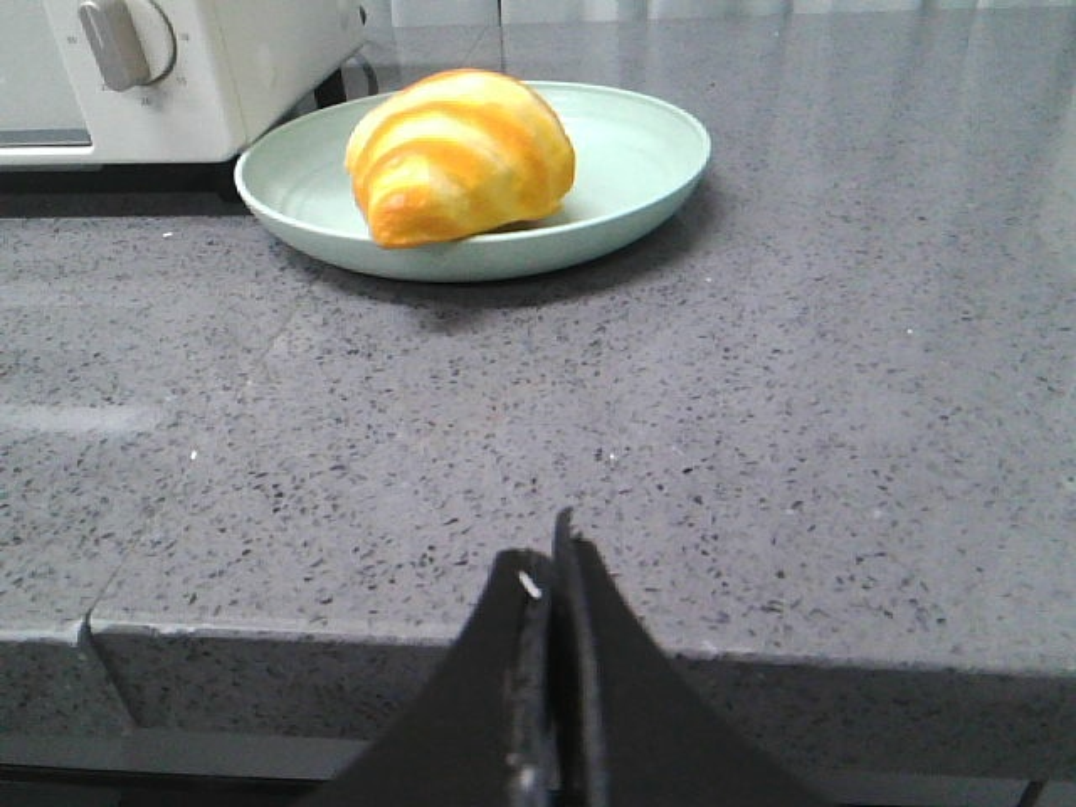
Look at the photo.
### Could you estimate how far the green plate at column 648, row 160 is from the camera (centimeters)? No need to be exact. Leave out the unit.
38

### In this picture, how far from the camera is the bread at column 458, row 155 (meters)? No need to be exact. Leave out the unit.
0.26

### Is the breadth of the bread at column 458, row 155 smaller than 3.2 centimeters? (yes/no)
no

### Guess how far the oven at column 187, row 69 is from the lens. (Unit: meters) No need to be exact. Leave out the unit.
0.33

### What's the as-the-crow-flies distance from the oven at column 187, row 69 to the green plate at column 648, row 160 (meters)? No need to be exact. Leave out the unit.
0.20

